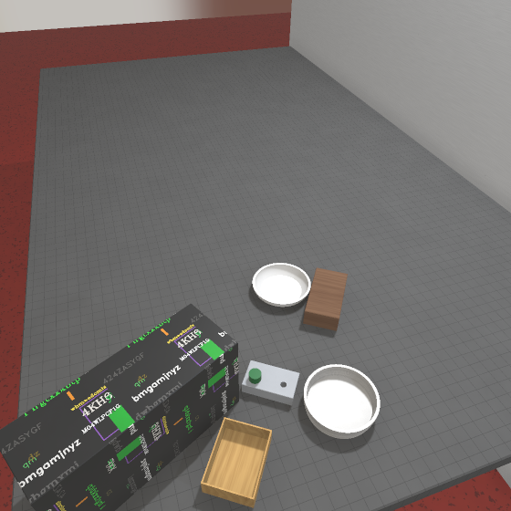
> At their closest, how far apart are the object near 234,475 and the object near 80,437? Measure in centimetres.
1.3
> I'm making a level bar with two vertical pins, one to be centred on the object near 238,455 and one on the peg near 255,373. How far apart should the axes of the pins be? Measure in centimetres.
10.7
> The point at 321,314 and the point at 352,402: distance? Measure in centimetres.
13.5
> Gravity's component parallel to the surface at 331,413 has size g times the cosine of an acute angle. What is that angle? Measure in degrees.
90
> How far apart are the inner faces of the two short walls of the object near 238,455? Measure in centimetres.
7.6
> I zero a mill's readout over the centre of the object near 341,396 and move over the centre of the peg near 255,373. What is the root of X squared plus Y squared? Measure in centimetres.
11.4
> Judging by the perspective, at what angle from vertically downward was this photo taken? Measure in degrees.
49
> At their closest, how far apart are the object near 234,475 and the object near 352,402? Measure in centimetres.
5.3
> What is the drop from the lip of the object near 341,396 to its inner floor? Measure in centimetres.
1.8
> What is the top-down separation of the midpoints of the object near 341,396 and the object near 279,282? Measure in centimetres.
21.9
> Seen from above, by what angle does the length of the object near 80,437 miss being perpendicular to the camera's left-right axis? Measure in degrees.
44
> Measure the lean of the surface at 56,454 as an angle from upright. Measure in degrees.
90
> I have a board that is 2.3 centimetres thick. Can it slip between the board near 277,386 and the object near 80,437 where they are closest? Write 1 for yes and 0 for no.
0
